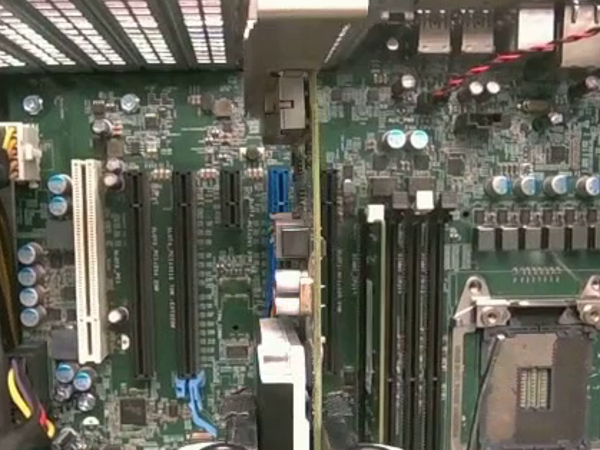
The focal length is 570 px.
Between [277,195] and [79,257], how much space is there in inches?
3.41

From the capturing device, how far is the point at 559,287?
0.861ft

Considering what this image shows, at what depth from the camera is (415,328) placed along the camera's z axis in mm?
254

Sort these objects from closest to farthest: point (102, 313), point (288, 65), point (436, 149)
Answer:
1. point (288, 65)
2. point (102, 313)
3. point (436, 149)

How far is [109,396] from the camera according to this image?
0.245 metres

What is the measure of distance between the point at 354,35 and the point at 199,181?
3.57 inches

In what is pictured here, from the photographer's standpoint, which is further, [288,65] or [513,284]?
[513,284]

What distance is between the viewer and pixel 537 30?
8.95 inches

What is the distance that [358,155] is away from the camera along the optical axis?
0.251 m

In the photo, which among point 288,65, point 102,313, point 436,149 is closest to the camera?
point 288,65

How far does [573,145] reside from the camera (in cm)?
26.0

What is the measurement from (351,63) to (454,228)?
0.085 meters

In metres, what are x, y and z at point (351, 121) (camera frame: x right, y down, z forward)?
(0.022, -0.045, 0.250)

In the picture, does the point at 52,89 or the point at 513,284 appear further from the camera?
the point at 513,284

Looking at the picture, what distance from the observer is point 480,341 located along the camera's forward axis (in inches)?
10.18

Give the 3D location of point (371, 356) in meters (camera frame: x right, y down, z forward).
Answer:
(0.031, 0.057, 0.247)

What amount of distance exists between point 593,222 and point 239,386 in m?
0.175

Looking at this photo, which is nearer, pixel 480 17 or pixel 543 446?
pixel 480 17

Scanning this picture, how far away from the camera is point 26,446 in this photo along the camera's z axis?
7.31 inches

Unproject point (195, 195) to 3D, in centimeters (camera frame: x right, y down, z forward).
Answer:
(-4.6, -1.3, 24.4)

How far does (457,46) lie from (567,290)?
4.70 inches

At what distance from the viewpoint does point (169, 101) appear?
24.1 cm

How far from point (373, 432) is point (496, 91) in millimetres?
156
